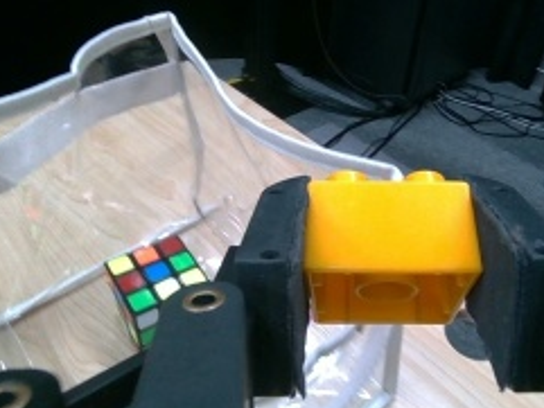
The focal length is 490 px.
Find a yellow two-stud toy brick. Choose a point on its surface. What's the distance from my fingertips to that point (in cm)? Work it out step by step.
Where the fingertips would meet: pixel (383, 209), depth ≈ 11.2 cm
Yellow two-stud toy brick: pixel (393, 244), depth ≈ 9.2 cm
Forward = object depth − fingertip depth = 9.2 − 11.2 = -2.0 cm
Right of the fingertips ≈ 0.0 cm
Down from the fingertips ≈ 0.5 cm
Distance = √(forward² + right² + down²) = √((-2.0)² + 0.0² + 0.5²) = 2.1 cm
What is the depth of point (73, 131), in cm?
30.9
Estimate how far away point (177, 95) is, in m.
0.372
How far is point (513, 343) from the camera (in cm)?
7.6
